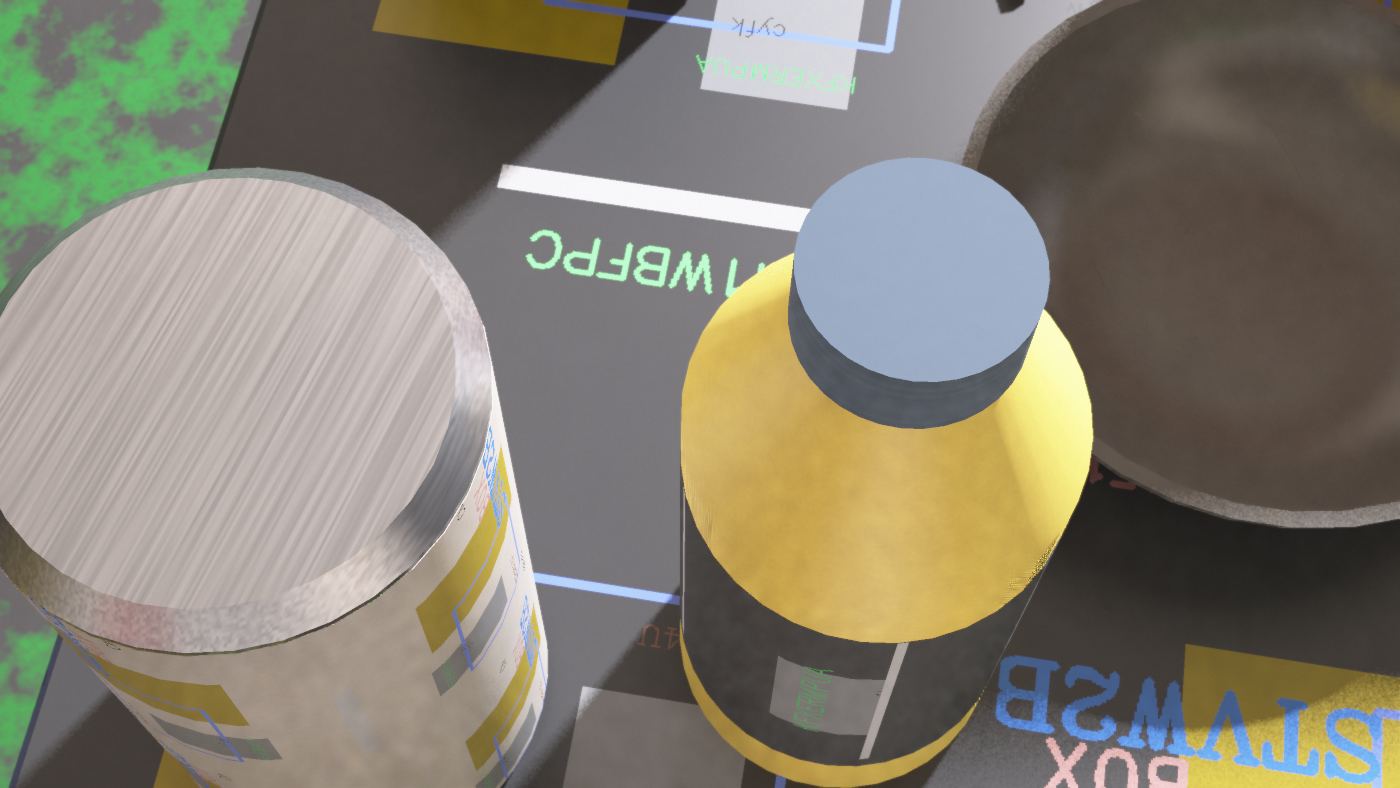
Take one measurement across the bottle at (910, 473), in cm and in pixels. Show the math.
Actual size ≈ 5.5 cm
Edge pixels: (680, 473), (1087, 473)
Apparent size = 1087 - 680 = 407 px
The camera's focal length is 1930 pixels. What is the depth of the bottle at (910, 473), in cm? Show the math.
Depth = focal length * actual size / apparent size = 1930 * 5.5 / 407 = 26.1 cm
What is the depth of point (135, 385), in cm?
23.4
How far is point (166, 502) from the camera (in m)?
0.227
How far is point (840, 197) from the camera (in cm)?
22.9
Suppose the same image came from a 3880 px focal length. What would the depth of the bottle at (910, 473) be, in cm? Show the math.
Depth = focal length * actual size / apparent size = 3880 * 5.5 / 407 = 52.4 cm
